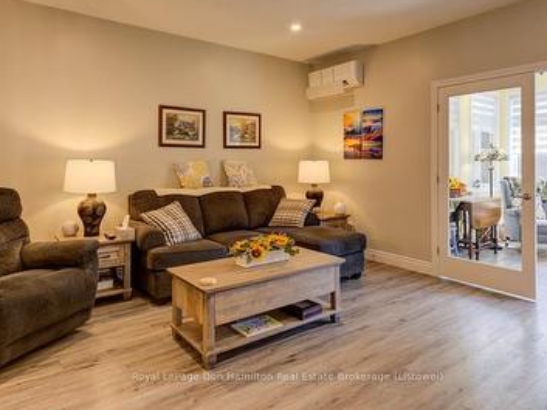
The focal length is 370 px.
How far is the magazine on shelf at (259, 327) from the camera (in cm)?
259.8
